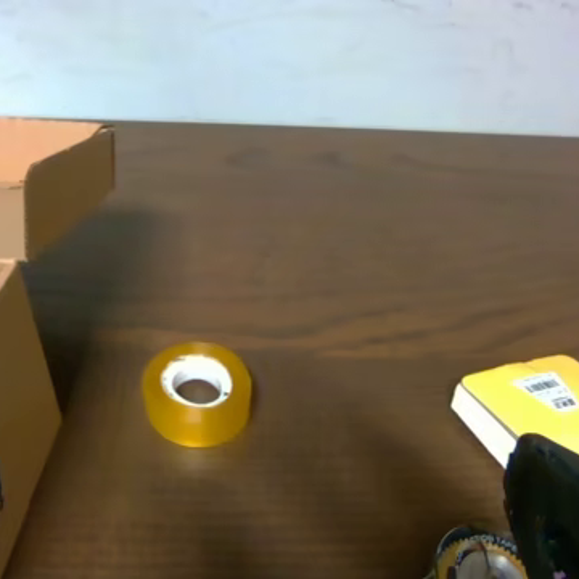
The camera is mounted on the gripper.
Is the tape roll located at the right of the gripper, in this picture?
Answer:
no
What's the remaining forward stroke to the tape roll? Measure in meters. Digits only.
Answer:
0.127
